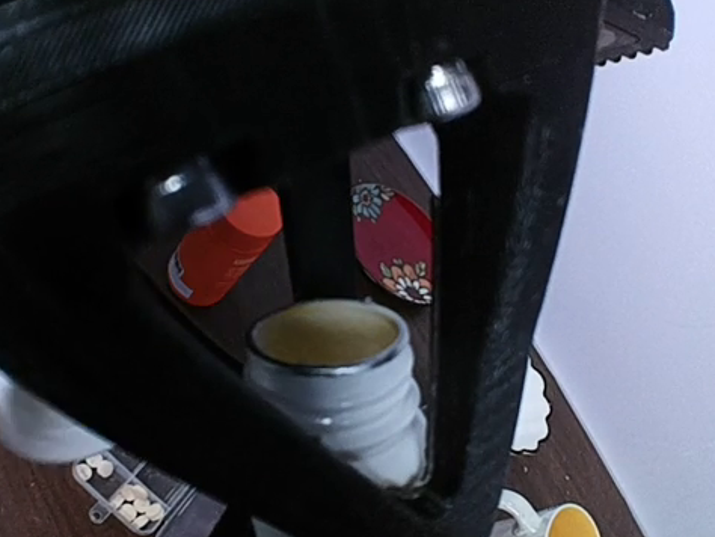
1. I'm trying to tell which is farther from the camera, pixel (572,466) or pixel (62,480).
Pixel (572,466) is the more distant one.
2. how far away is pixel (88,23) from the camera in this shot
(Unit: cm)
Maybe 2.7 centimetres.
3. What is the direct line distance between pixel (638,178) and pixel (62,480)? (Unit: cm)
I get 65.1 centimetres.
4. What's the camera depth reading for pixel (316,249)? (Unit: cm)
10.0 centimetres or so.
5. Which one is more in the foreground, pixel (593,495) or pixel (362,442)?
I'd say pixel (362,442).
